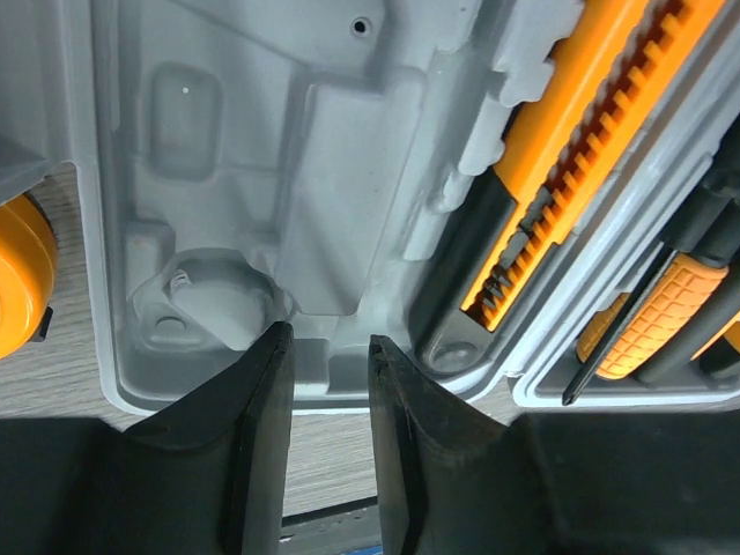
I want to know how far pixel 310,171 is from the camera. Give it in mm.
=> 105
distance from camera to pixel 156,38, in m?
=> 0.087
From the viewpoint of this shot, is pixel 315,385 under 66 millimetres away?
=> No.
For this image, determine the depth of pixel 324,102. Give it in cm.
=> 9.6
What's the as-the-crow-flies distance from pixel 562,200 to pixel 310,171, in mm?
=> 61
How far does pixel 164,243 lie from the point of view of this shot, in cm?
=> 11.3
